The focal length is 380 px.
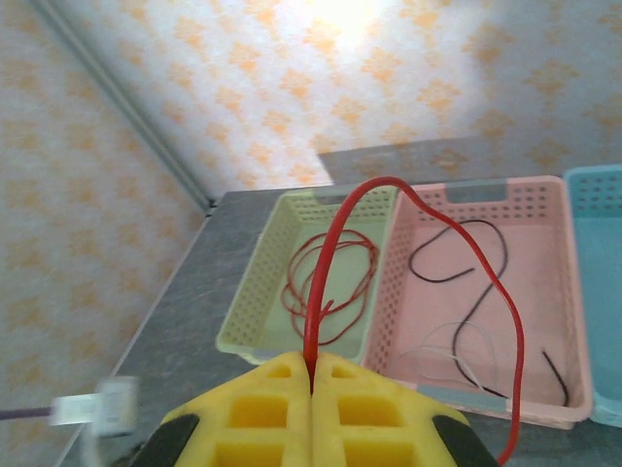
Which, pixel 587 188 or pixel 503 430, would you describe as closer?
pixel 503 430

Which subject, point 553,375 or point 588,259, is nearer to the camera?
point 553,375

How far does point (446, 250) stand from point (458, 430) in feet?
1.739

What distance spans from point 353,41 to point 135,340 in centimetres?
62.8

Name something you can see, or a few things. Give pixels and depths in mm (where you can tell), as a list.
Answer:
- green basket (254, 303): 578 mm
- black strand (471, 269)
- red coil (330, 282)
- red cable (335, 234)
- white strand (457, 344)
- pink basket (573, 293): 380 mm

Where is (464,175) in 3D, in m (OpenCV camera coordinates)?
(0.256, -0.094, 0.651)

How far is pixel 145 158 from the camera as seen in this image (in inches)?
31.42

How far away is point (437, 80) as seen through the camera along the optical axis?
0.538m

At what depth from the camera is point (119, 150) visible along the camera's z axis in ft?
2.449

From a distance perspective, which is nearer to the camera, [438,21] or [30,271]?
[438,21]

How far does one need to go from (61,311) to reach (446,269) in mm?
642

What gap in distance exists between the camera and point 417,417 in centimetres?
6.3

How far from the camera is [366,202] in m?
0.621

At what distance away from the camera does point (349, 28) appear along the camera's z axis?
521 mm

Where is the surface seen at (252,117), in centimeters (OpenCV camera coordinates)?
(-11.6, -20.9, 70.1)

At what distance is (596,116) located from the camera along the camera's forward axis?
0.506m

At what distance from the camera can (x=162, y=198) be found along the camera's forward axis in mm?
839

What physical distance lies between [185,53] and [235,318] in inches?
17.61
